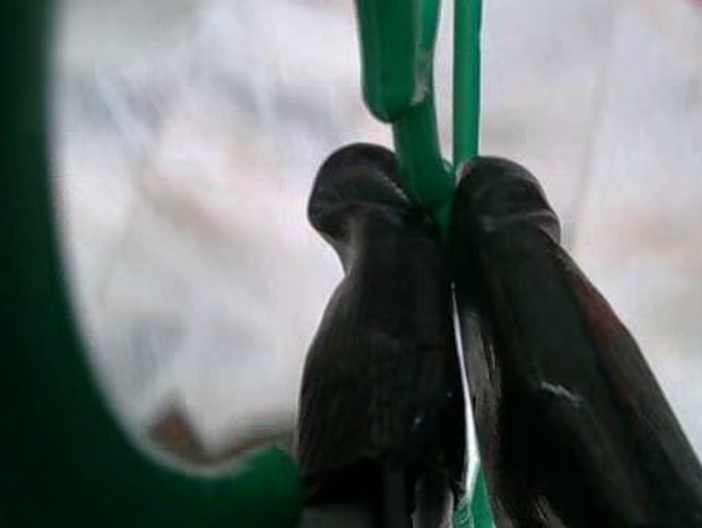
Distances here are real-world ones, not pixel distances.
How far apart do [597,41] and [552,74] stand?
0.299 ft

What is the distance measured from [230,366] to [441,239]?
67.6cm

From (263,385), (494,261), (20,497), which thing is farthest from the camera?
(263,385)

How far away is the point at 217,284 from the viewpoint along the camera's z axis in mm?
761

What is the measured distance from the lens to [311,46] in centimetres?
86.8

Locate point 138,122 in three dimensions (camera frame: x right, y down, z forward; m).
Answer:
(-0.317, -0.212, 0.856)

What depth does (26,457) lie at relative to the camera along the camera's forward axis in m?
0.097

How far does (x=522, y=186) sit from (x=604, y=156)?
2.559 feet

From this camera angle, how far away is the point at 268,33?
885mm

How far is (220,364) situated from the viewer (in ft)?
2.377

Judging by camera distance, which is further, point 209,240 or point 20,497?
point 209,240

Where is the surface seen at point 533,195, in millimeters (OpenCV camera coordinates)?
(27, -10, 82)

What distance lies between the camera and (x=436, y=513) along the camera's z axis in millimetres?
70

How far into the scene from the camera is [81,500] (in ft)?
0.291

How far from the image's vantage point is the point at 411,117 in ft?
0.260

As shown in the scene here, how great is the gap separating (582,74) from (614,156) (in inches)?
5.38

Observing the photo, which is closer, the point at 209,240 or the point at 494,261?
the point at 494,261
